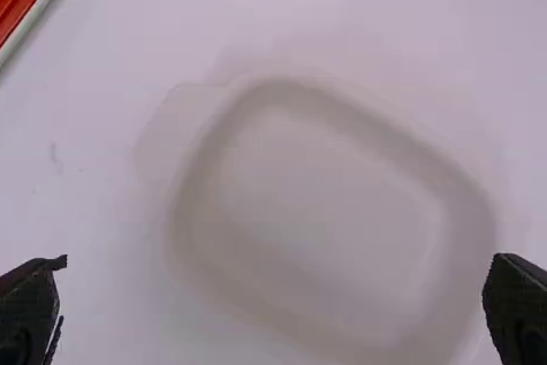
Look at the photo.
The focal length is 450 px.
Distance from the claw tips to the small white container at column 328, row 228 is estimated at 7.7 inches.
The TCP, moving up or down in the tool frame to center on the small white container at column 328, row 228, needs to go 4.5 inches down.
